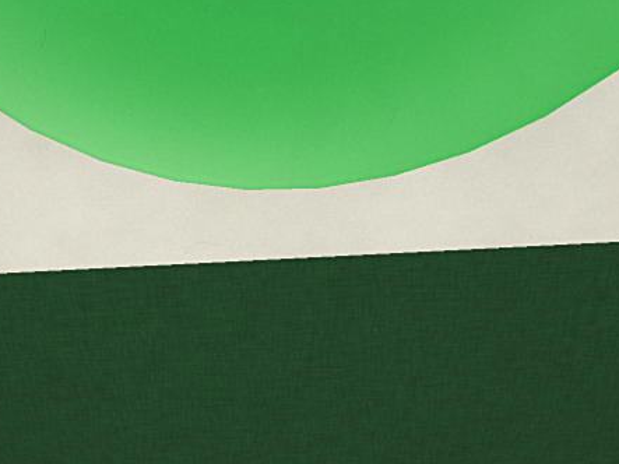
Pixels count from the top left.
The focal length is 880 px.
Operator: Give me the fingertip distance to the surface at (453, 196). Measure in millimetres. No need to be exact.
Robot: Something like 182 millimetres.
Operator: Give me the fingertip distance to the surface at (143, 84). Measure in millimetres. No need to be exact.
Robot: Something like 144 millimetres.
